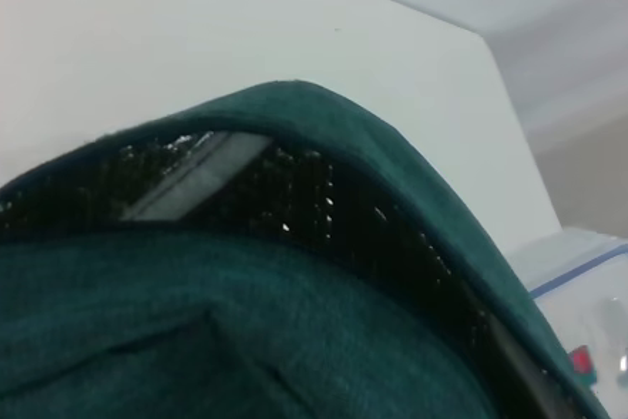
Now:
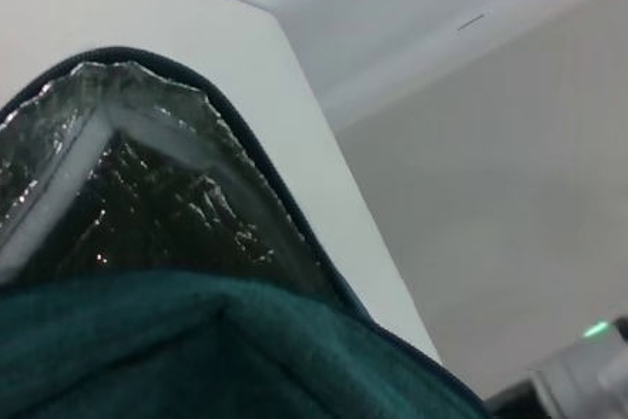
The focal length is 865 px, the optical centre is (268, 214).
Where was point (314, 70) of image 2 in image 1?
[518, 91]
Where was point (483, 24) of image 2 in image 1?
out of view
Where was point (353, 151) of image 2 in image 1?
[553, 174]
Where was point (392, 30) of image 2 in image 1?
[606, 54]
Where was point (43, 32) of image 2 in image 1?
[265, 53]
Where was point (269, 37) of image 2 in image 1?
[476, 59]
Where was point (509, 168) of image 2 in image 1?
out of view
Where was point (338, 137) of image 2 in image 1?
[537, 158]
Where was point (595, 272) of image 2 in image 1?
out of view
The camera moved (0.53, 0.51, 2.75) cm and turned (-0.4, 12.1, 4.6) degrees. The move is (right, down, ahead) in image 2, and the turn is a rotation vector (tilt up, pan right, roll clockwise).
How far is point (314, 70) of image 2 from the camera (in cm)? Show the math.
Match in image 1: (518, 91)
Lens distortion: small
Without the rotation = (518, 91) rotated by (0.4, -12.1, -4.6) degrees = (319, 78)
Shift in y = 78 - 70 = 8 px, too small to triangulate
Estimated depth ≈ 113.9 cm
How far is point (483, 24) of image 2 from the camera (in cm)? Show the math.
Match in image 1: out of view, so can't triangulate
Estimated depth ≈ 131.1 cm
